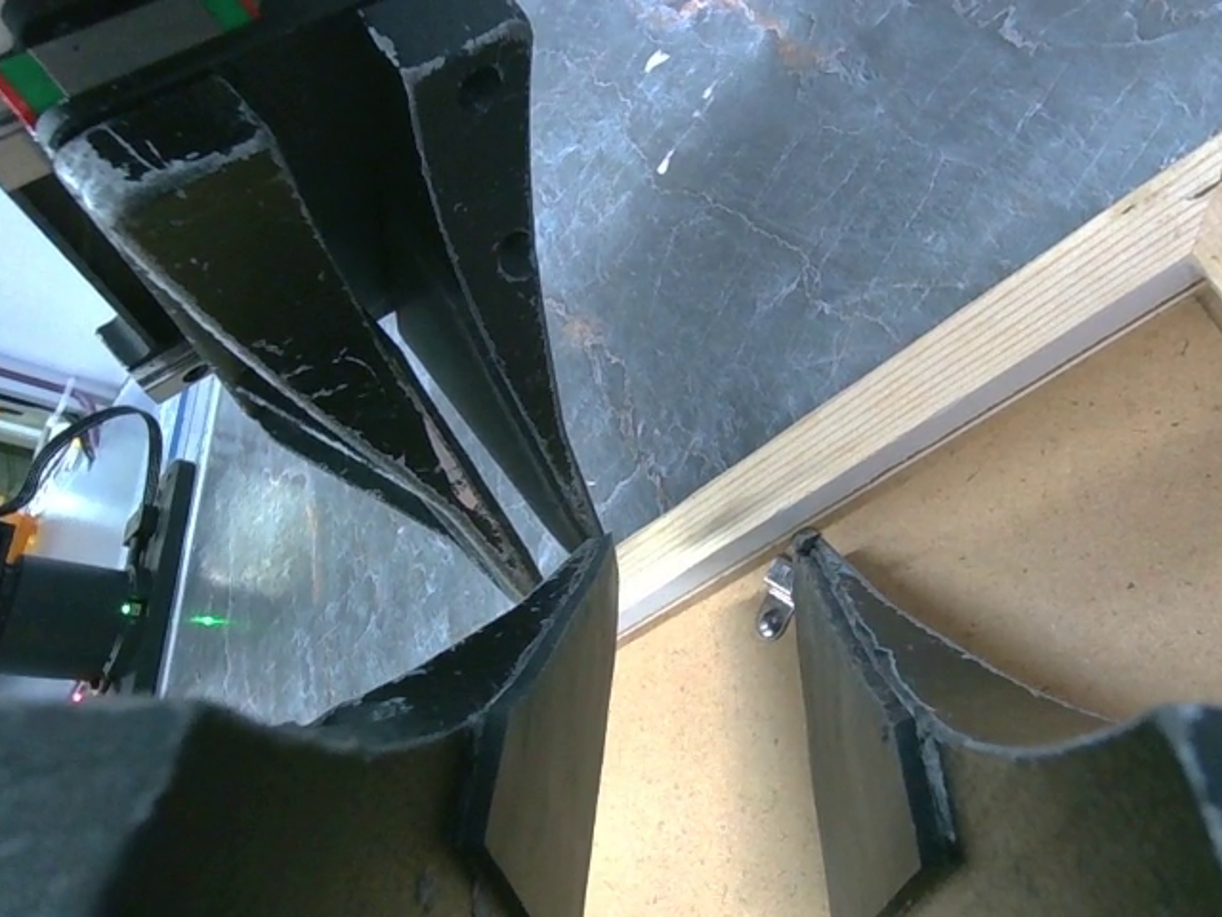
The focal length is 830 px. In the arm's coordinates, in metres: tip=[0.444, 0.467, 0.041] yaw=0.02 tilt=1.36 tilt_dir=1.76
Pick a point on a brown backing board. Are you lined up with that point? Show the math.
Brown backing board: at (1140, 478)
Where the gripper would land, going straight down: (757, 573)
Offset right in the image ≈ 0.071 m
Offset up in the image ≈ 0.002 m
Image right, in the arm's axes = (cos(yaw), sin(yaw)) = (cos(0.02), sin(0.02)) = (1.000, 0.020)
Image up, in the arm's axes = (-sin(yaw), cos(yaw)) = (-0.020, 1.000)
Move = offset right * image right + offset up * image up = 0.071 * (1.000, 0.020) + 0.002 * (-0.020, 1.000) = (0.071, 0.003) m
Target = tip + move = (0.444, 0.467) + (0.071, 0.003) = (0.515, 0.470) m
Length of the move = sqrt(0.071^2 + 0.003^2) = 0.071 m
Lined up (within 0.02 m)? 0.071 >= 0.02, so no
